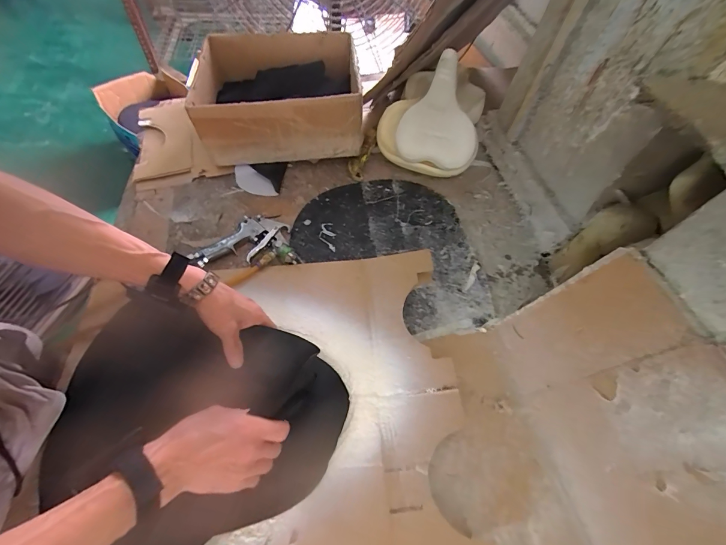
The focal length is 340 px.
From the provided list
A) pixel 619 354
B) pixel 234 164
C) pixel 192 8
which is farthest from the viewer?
pixel 192 8

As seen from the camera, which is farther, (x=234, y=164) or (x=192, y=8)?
(x=192, y=8)

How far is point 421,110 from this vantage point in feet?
2.325

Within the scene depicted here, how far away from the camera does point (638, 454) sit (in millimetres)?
412

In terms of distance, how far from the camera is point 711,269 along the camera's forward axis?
0.349 m

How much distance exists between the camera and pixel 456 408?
494 mm

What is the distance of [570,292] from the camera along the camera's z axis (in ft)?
1.550

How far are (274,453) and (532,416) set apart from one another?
37.7 centimetres

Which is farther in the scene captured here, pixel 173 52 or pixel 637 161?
pixel 173 52

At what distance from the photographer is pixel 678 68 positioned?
1.429ft

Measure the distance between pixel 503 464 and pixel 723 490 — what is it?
8.85 inches

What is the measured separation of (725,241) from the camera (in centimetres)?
33.7

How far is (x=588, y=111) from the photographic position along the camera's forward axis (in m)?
0.566

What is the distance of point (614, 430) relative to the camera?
0.435m

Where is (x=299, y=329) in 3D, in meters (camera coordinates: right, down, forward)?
(-0.105, 0.094, 0.563)

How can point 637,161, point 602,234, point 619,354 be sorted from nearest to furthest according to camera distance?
point 619,354
point 637,161
point 602,234

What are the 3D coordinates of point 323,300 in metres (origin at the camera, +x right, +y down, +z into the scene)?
(-0.068, 0.048, 0.593)

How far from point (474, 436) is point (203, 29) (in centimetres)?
267.6

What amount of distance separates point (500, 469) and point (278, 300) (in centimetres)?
42.5

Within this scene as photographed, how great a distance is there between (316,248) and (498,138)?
49.9 cm

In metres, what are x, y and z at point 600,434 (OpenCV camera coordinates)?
(0.312, 0.213, 0.449)

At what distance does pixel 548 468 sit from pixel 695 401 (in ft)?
0.695

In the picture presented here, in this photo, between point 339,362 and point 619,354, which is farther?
point 339,362
